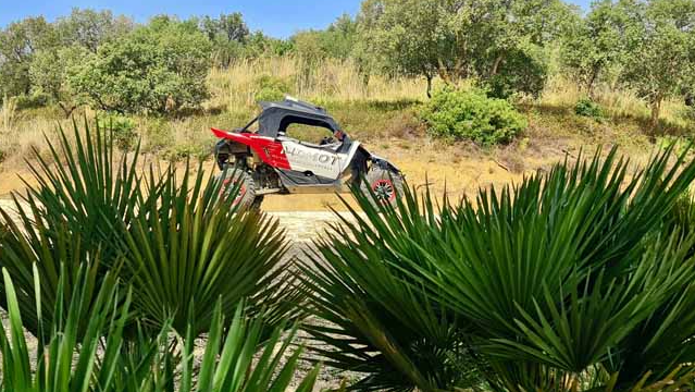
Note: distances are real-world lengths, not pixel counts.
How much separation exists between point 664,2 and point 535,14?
158 inches

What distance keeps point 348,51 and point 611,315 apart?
32632 millimetres

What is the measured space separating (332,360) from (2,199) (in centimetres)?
1288

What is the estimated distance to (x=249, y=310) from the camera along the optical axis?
2.33 m

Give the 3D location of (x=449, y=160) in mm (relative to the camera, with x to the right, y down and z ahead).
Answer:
(2466, -844, 15096)

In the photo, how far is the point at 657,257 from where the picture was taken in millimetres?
1920

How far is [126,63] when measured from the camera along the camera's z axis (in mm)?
17659

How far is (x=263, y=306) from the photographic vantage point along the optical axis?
231 cm

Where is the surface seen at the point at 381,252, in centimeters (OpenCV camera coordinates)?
(12, 20, 220)

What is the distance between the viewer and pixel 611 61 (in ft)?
63.3

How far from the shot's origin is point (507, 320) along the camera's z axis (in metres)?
1.91

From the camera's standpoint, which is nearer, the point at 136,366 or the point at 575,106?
the point at 136,366

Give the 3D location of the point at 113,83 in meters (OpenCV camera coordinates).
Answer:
(-6.53, -3.13, 17.40)

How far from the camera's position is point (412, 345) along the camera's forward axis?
206 cm

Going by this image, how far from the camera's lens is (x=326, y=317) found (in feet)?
7.03

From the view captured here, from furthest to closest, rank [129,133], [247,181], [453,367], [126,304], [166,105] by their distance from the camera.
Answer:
[166,105], [129,133], [247,181], [453,367], [126,304]

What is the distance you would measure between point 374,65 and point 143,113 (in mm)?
7067

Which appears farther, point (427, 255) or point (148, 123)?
point (148, 123)

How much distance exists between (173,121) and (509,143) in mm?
9070

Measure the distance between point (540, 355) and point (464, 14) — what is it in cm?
1646

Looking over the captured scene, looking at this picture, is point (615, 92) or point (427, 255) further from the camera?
point (615, 92)

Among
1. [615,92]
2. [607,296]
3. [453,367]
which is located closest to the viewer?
[607,296]

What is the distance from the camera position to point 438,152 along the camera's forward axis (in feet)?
50.6
